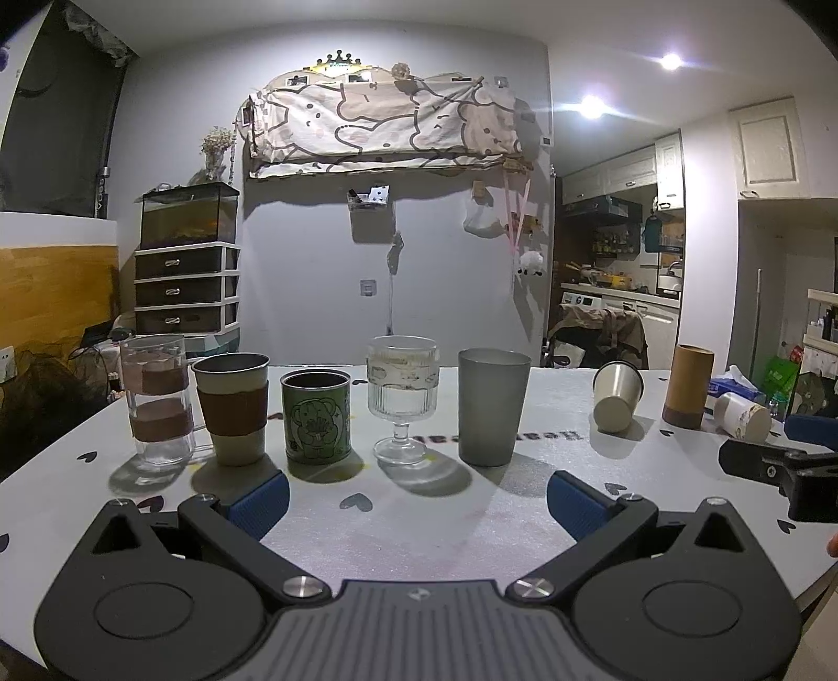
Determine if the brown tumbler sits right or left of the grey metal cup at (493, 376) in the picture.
Right.
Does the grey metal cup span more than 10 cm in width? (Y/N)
N.
